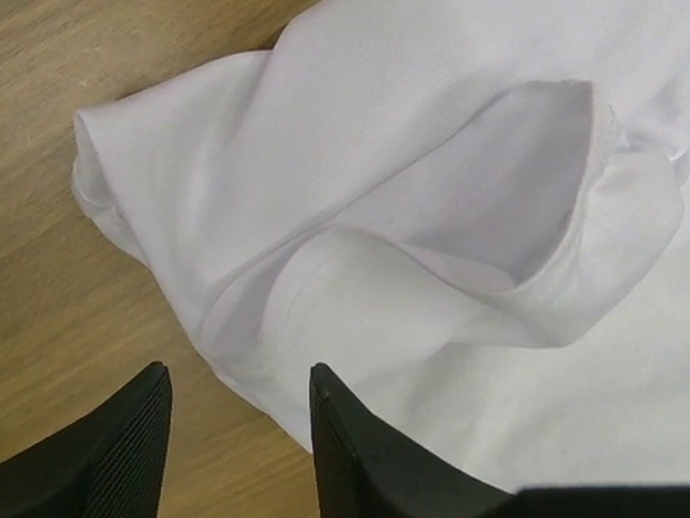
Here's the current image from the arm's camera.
| L/R of the white cloth seen at column 478, row 195 w.r.t. gripper | right |
